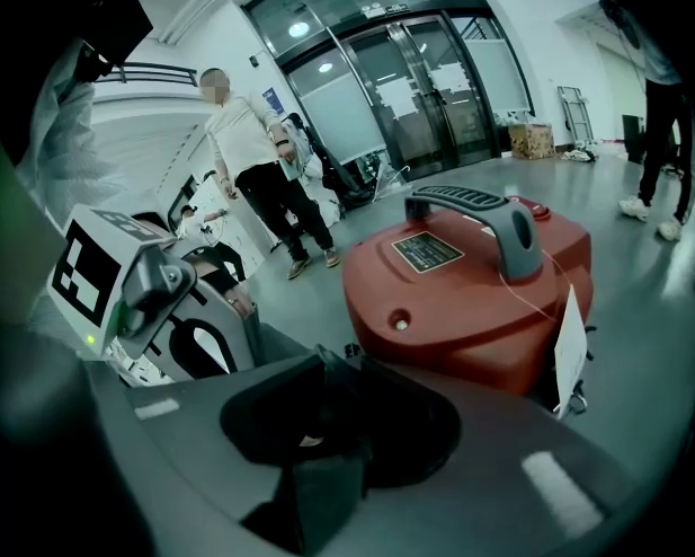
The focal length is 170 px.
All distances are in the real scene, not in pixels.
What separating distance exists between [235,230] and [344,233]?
1790 millimetres

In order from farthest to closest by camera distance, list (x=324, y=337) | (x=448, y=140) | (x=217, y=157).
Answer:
(x=448, y=140) > (x=217, y=157) > (x=324, y=337)

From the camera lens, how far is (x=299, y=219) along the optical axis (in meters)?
1.138

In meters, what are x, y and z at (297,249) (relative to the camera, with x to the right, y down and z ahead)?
(-0.412, -0.238, 1.368)

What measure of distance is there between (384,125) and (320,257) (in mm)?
2251

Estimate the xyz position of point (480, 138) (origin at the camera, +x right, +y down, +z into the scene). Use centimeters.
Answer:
(202.3, -211.3, 171.1)

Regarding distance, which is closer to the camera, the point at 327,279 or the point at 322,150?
the point at 327,279

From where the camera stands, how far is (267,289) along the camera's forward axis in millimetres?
1458

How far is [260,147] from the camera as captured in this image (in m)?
0.801

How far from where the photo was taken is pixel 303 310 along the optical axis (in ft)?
3.148

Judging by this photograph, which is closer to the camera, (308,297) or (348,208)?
(308,297)

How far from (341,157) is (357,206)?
3.015ft

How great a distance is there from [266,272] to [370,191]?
186.6cm

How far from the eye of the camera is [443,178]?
1916 mm

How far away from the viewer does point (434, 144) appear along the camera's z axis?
1973 mm

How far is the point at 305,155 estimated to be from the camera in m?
1.869

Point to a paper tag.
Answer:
(569, 334)

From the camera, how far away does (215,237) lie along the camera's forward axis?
2.122m
